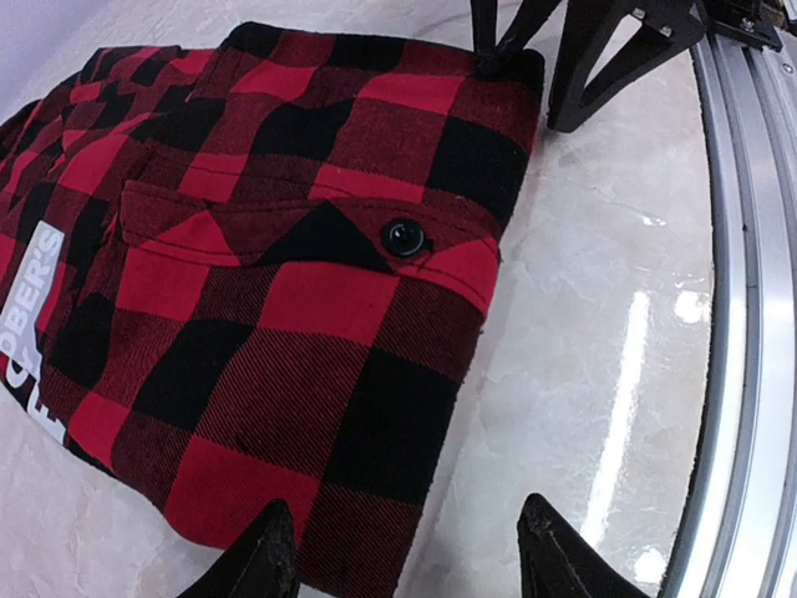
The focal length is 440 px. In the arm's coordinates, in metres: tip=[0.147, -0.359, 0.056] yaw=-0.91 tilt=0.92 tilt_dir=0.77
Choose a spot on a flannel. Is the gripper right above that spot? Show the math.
Flannel: at (253, 227)
Spot straight below the gripper: (418, 513)
Offset right in the picture: about -0.056 m
Offset up in the picture: about 0.096 m
Picture right, in the arm's axes = (cos(yaw), sin(yaw)) = (cos(-0.91), sin(-0.91)) = (0.614, -0.790)
Picture up, in the arm's axes = (-sin(yaw), cos(yaw)) = (0.790, 0.614)
Move = offset right * picture right + offset up * picture up = -0.056 * (0.614, -0.790) + 0.096 * (0.790, 0.614) = (0.041, 0.103) m
Goal = tip + move = (0.147, -0.359) + (0.041, 0.103) = (0.188, -0.256) m
Distance to move = sqrt(0.041^2 + 0.103^2) = 0.111 m
Lined up (within 0.02 m)? 0.111 >= 0.02, so no
